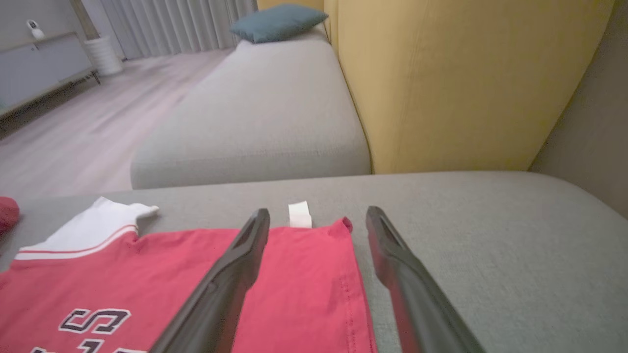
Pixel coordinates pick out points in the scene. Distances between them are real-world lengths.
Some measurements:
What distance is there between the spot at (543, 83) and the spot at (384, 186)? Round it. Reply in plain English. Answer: About 0.29 m apart.
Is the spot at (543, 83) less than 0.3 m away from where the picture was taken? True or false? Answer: False
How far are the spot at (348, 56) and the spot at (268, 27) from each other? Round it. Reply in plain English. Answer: It comes to 0.73 m.
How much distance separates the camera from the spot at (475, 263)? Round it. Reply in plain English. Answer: It's roughly 0.24 m from the lens.
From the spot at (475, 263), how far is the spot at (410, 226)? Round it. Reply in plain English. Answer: Estimated: 0.07 m.
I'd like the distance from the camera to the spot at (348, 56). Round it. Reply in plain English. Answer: The spot at (348, 56) sits about 0.87 m away.
